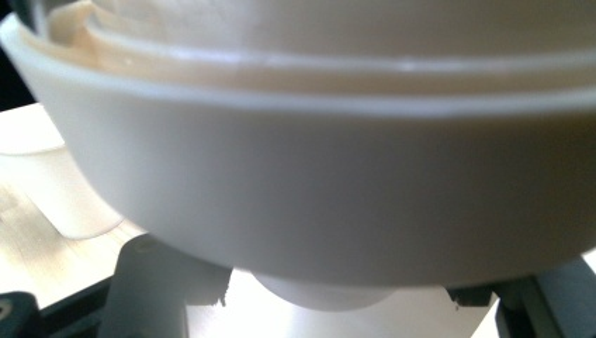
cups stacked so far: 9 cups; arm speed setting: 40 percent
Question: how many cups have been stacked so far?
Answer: 9 cups have been stacked so far.

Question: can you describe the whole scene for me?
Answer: a big pale, rounded container with layered rims fills most of the view, very close to the camera. dark gripper parts show at the bottom corners, and a white cup stands on a light wood-look surface at the left. bright light washes out parts of the view.

Question: From this vantage point, how far off is the surface at x=76, y=182? Give it in inches. Number only.
Answer: 8.5

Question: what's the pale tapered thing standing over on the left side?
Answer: it looks like a white cup.

Question: the depth at the surface at x=70, y=159? Give it in inches. Number only.
Answer: 8.1

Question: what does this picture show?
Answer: it's a close-up of a pale, rounded container with layered rims near a dark gripper, with a white cup off to the left.

